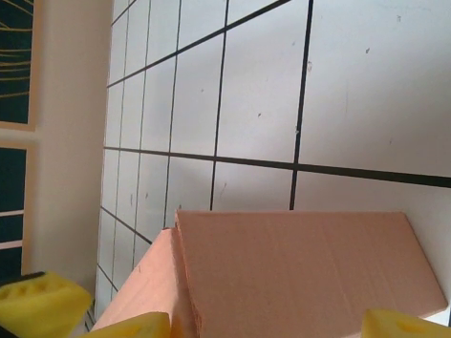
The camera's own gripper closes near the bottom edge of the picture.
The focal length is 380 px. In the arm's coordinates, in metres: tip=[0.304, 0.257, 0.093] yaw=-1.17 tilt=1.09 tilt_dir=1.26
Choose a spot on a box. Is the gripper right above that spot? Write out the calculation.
Box: pixel (264, 292)
Going straight down, the gripper lands at: (267, 330)
Error right in the image: about -0.004 m
Error up in the image: about 0.008 m
Image right, in the arm's axes = (cos(yaw), sin(yaw)) = (cos(-1.17), sin(-1.17)) = (0.390, -0.921)
Image up, in the arm's axes = (-sin(yaw), cos(yaw)) = (0.921, 0.390)
Move = error right * image right + error up * image up = -0.004 * (0.390, -0.921) + 0.008 * (0.921, 0.390) = (0.006, 0.007) m
New position = tip + move = (0.304, 0.257) + (0.006, 0.007) = (0.310, 0.264) m
Distance to move = sqrt(0.006^2 + 0.007^2) = 0.009 m
Lined up (within 0.02 m)? 0.009 < 0.02, so yes
